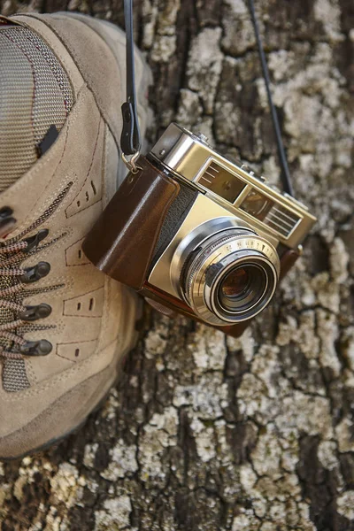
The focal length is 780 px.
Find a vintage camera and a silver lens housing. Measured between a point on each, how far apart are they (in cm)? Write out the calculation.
Vintage camera: at (198, 233), depth ≈ 48.2 cm
Silver lens housing: at (219, 268), depth ≈ 46.4 cm
Difference across the image ≈ 2.5 cm
Depth difference = 48.2 − 46.4 = 1.8 cm
Distance = √(difference across the image² + depth difference²) = √(2.5² + 1.8²) = 3.1 cm
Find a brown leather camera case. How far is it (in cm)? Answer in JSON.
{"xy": [142, 234], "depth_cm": 47.7}
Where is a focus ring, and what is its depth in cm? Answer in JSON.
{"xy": [209, 250], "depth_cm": 46.9}
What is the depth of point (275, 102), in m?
0.559
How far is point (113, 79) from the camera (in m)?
0.518
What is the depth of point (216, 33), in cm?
55.3
